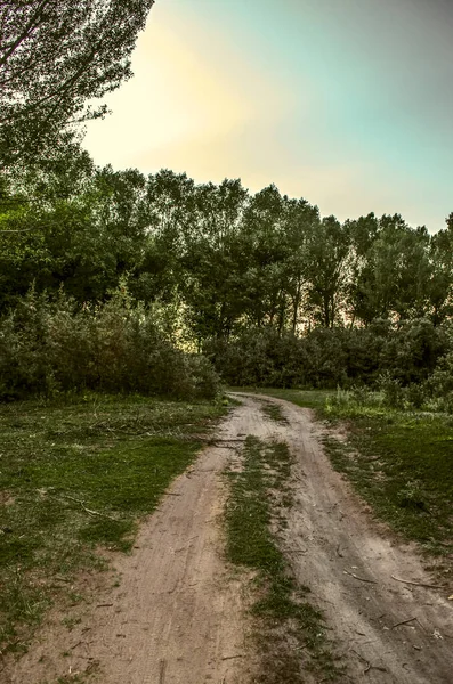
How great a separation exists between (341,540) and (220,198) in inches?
1452

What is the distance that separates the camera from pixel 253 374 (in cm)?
2936

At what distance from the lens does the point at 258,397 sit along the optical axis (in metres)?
21.1

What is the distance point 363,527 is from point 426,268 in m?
36.4

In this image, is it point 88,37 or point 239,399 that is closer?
point 88,37

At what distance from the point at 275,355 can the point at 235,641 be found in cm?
2572

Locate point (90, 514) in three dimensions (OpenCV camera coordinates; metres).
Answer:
(-1.71, 2.18, 5.93)

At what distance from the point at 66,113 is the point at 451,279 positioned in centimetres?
3401

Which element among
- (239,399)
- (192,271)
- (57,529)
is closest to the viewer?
(57,529)

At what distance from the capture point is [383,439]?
32.9 feet

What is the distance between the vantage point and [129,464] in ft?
26.5

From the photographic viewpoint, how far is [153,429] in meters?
11.0

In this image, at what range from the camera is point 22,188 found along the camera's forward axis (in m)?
22.7

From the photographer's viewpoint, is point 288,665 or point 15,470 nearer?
point 288,665

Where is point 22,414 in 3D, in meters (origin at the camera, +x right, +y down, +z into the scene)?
(-5.18, 1.84, 11.94)

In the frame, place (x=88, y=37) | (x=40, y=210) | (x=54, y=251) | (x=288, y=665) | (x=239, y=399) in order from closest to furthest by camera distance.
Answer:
(x=288, y=665)
(x=88, y=37)
(x=239, y=399)
(x=40, y=210)
(x=54, y=251)

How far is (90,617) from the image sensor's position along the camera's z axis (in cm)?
407

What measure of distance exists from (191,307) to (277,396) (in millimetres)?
17890

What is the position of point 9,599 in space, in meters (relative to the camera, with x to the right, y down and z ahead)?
(-1.91, 2.26, 4.14)

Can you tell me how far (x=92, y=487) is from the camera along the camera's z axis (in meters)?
6.78

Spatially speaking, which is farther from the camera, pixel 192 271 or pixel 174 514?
pixel 192 271

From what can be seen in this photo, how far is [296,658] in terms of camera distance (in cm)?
363

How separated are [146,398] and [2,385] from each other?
4285 millimetres
